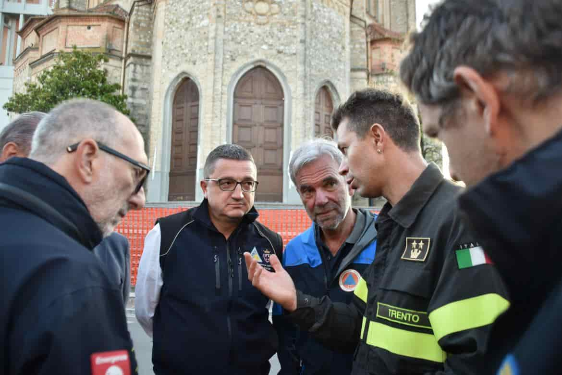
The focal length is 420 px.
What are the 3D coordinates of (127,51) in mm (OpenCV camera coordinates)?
(-7089, -6271, 19469)

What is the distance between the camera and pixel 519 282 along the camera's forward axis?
2.64 ft

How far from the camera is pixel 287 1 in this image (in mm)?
16188

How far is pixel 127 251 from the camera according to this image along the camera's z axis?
319cm

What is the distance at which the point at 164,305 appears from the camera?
107 inches

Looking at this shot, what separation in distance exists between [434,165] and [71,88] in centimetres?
1768

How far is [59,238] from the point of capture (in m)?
1.20

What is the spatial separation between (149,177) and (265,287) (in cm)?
1539

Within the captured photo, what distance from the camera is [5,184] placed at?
126cm

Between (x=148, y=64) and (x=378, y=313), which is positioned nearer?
(x=378, y=313)

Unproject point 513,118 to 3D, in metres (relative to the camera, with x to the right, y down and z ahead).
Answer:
(0.49, -0.15, 0.89)

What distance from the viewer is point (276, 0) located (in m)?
16.2

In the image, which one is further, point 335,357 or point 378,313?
point 335,357

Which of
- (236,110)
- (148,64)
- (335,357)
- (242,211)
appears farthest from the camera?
(148,64)

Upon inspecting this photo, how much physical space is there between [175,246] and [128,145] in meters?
1.29

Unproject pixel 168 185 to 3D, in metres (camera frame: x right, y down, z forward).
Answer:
(-4.47, -0.09, 16.86)

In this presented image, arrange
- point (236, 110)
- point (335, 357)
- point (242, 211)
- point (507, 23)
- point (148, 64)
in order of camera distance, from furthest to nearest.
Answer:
point (148, 64)
point (236, 110)
point (242, 211)
point (335, 357)
point (507, 23)

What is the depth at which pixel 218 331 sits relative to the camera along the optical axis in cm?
256

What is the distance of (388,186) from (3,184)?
5.23 ft

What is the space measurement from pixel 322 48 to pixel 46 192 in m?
16.6

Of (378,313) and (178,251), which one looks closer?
(378,313)

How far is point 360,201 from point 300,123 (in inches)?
188

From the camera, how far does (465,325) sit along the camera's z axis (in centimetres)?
139
